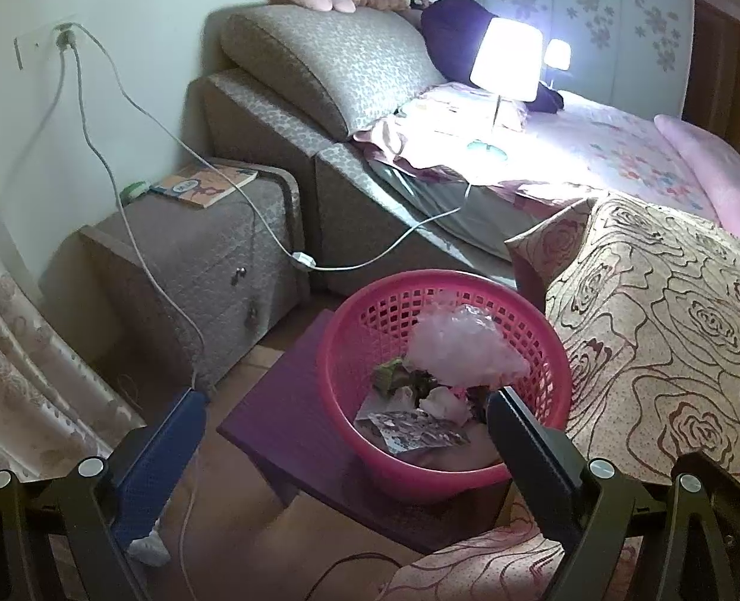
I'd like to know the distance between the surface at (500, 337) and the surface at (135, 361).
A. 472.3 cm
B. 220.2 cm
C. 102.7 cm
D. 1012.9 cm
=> C.
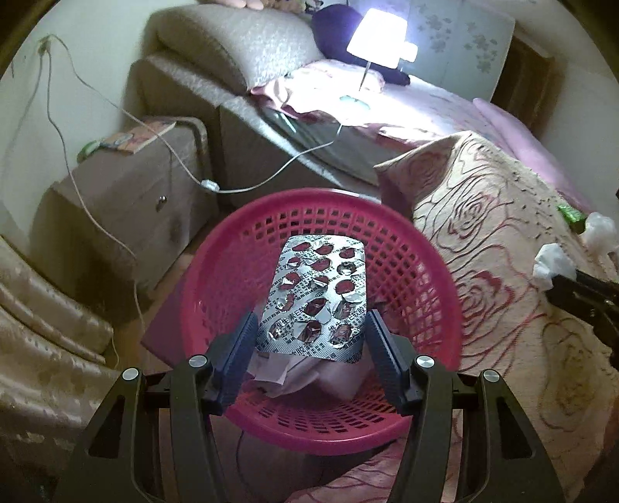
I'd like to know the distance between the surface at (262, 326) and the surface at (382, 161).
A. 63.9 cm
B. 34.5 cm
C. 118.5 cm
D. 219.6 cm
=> A.
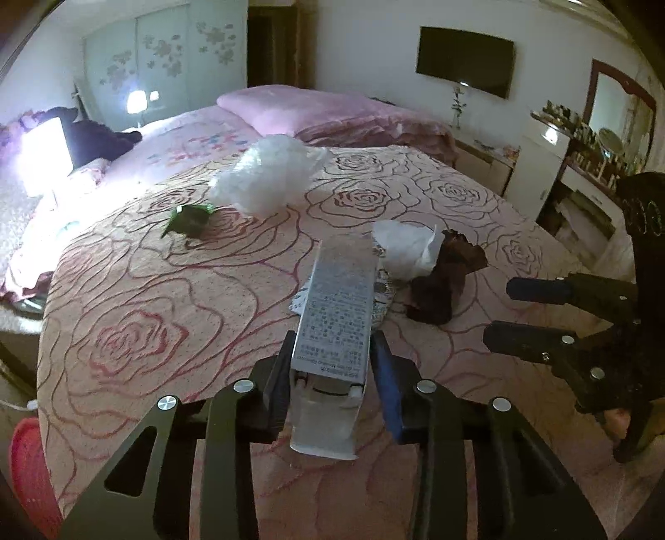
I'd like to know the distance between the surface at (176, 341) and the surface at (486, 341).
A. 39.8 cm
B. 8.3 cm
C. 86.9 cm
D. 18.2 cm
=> D.
